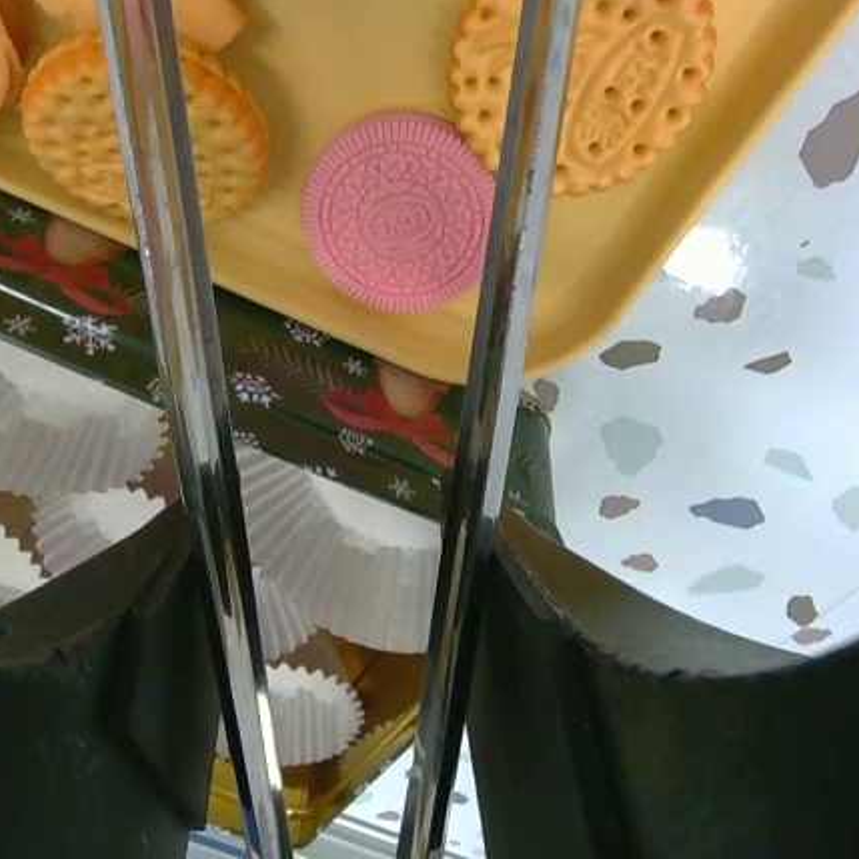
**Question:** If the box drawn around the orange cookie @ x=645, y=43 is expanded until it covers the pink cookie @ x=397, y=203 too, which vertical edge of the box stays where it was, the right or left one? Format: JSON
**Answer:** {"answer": "right"}

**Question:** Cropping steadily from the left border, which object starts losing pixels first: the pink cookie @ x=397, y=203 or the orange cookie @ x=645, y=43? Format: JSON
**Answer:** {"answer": "the pink cookie"}

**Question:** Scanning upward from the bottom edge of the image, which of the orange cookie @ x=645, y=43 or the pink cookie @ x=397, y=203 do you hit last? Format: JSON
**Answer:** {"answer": "the orange cookie"}

